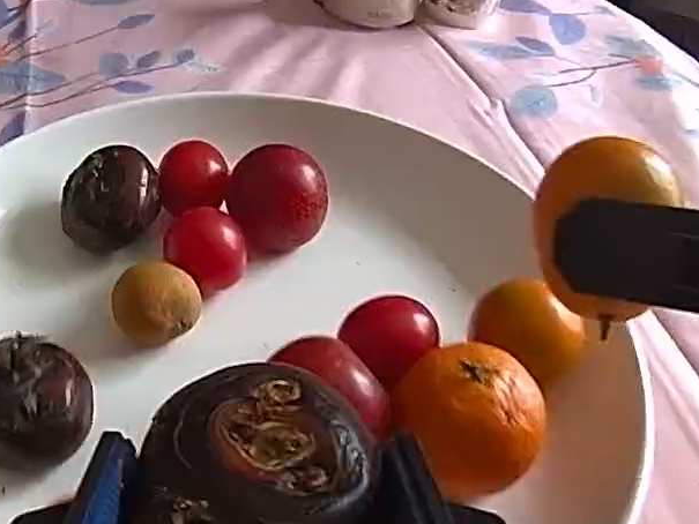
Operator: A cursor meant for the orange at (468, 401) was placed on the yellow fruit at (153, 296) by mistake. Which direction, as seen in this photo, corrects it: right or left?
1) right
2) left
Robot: 1
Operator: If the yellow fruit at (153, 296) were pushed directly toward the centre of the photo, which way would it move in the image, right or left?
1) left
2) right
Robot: 2
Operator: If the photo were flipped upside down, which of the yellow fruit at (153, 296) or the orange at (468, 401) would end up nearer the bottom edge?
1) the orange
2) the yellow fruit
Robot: 2
